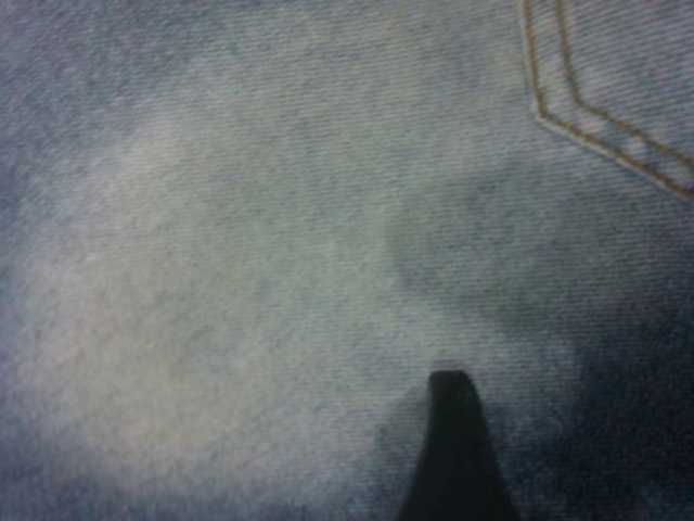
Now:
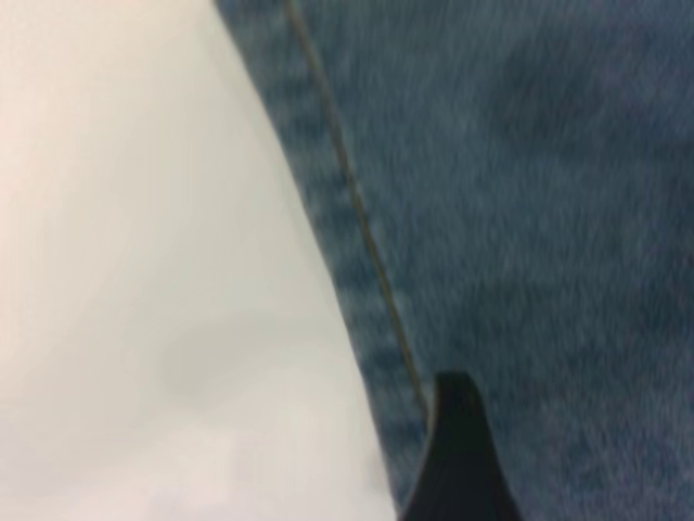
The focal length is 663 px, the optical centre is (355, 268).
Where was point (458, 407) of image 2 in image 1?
on the gripper
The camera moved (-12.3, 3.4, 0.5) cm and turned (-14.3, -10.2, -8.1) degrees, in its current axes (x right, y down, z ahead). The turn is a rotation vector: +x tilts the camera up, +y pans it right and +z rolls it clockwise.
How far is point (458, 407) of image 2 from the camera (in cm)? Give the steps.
Match in image 1: it moves with the camera, so can't triangulate
Estimated depth ~ 10.9 cm
